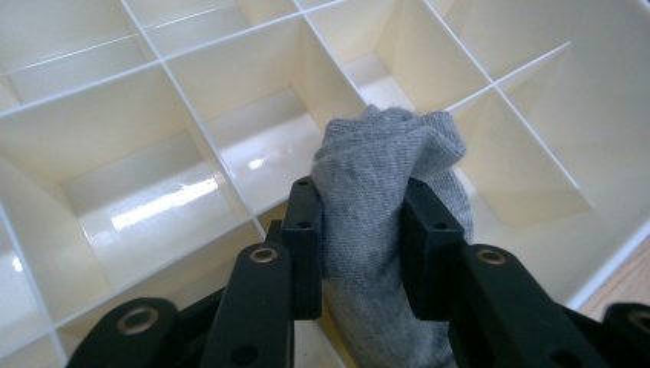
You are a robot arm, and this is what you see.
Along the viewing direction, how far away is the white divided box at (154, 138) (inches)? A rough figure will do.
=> Roughly 6 inches.
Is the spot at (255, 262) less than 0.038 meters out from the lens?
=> No
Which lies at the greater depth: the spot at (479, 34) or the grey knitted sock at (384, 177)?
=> Farther: the spot at (479, 34)
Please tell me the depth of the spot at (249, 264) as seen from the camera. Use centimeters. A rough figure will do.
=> 7 centimeters or so.
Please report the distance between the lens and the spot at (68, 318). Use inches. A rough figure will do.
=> That's 4 inches.
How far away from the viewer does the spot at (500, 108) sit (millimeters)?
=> Somewhere near 143 millimeters.
